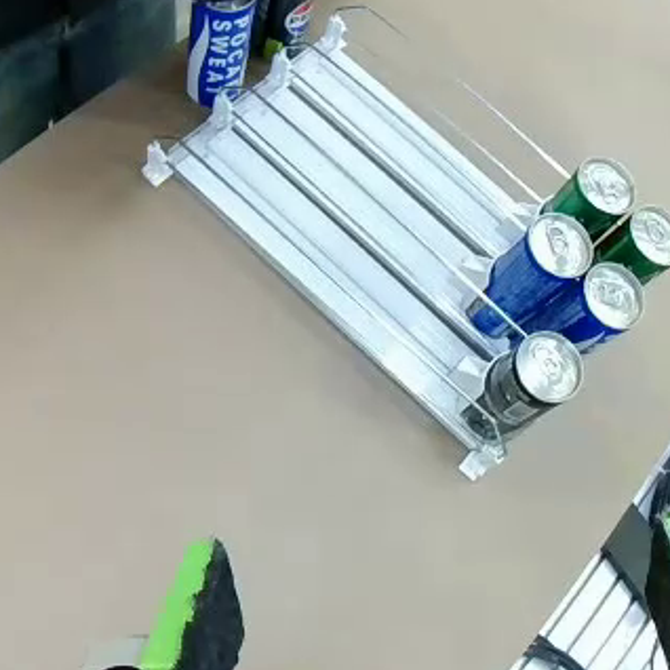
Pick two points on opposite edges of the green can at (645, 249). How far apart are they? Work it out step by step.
Real size ~ 4.9 cm
Edge pixels: (620, 224), (665, 269)
Size in the image = sqrt((665 - 620)**2 + (269 - 224)**2) = 64 px
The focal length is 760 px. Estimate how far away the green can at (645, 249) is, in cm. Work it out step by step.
Depth = focal length * real size / size in the image = 760 * 4.9 / 64 = 58.2 cm
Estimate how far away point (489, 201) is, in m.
0.70
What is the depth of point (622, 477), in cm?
65.2
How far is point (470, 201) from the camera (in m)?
0.69
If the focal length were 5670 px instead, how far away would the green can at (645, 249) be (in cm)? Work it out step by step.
Depth = focal length * real size / size in the image = 5670 * 4.9 / 64 = 434.1 cm
